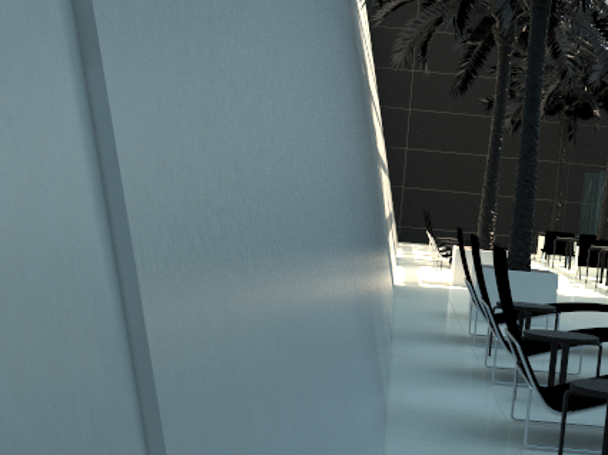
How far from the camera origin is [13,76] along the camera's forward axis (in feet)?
3.57

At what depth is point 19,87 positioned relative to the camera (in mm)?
1099

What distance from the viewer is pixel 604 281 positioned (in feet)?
87.8

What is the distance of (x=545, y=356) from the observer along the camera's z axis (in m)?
11.8

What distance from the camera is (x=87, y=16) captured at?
1339 mm

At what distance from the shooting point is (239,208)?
2.25m

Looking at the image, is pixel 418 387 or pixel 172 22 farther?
pixel 418 387

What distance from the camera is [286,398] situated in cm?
255

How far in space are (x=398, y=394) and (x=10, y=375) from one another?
8059 millimetres

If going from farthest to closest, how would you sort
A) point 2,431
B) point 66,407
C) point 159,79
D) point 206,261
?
point 206,261
point 159,79
point 66,407
point 2,431

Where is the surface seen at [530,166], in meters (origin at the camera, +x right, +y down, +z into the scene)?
(2.82, -0.76, 15.50)

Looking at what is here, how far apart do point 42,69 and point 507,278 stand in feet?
20.1

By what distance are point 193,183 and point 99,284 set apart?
55 cm

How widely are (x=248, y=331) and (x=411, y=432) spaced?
545 cm

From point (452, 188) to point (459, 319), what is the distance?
998 inches

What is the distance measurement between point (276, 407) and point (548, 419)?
6.18m

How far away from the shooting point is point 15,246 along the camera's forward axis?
101cm

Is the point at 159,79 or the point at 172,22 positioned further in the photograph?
the point at 172,22

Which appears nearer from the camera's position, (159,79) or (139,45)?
(139,45)

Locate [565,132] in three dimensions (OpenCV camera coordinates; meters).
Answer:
(7.71, -2.80, 36.66)

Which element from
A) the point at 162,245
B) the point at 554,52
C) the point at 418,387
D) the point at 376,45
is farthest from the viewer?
the point at 376,45

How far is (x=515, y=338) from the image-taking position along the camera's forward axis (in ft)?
24.7

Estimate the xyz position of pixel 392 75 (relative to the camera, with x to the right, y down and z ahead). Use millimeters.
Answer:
(2849, -4780, 40178)
